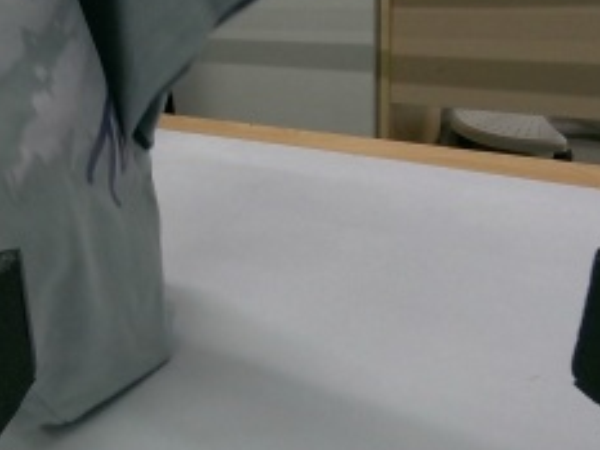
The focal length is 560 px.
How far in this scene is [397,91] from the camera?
159.6cm

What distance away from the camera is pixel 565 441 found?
0.236 metres

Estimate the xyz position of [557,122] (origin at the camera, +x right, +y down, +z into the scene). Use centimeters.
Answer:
(88.9, -35.8, 202.9)

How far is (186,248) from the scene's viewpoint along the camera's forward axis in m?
0.387

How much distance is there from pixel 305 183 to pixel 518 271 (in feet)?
0.609

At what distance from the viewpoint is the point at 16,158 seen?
19.0 cm

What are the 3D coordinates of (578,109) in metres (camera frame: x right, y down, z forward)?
(0.660, -0.277, 1.398)

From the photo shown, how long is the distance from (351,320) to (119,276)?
13.1 cm

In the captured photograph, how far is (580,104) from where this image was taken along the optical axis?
4.553 ft

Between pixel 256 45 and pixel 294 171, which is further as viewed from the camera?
pixel 256 45

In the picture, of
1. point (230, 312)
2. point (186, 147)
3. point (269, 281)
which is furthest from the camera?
point (186, 147)

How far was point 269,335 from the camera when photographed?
0.987ft

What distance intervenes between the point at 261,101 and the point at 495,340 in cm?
156.1

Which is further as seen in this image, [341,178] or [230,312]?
[341,178]

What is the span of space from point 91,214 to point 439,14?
4.565ft

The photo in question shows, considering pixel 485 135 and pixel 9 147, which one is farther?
pixel 485 135

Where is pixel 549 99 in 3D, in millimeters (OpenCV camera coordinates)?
(602, -307, 1416)

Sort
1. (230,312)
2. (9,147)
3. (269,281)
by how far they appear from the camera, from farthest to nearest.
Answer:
(269,281) → (230,312) → (9,147)

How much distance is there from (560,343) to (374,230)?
0.143 metres

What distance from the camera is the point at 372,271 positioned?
351 millimetres

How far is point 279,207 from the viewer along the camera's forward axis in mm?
434

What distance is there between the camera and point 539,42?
136.5 cm

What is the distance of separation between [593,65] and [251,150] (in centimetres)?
110.5
